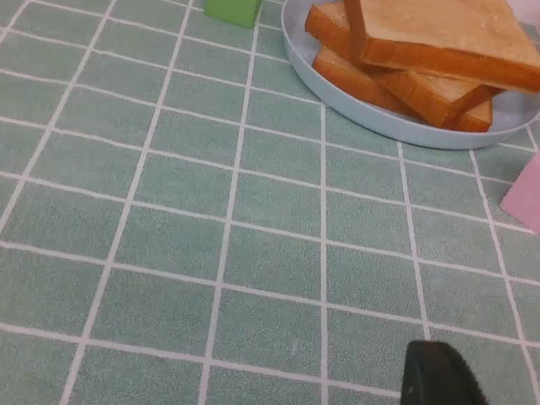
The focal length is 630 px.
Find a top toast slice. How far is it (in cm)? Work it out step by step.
Position in the image: (435, 25)
Opposite edges: (346, 9), (531, 43)
Span in pixels = √((531 − 346)² + (43 − 9)²) = 188 px
Actual span ≈ 11.4 cm
Depth = focal length × actual span ÷ span in pixels = 630 × 11.4 ÷ 188 = 38.2 cm
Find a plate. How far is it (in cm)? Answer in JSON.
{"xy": [515, 105], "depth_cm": 42.3}
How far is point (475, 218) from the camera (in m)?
0.345
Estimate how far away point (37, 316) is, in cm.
24.3
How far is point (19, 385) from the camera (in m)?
0.222
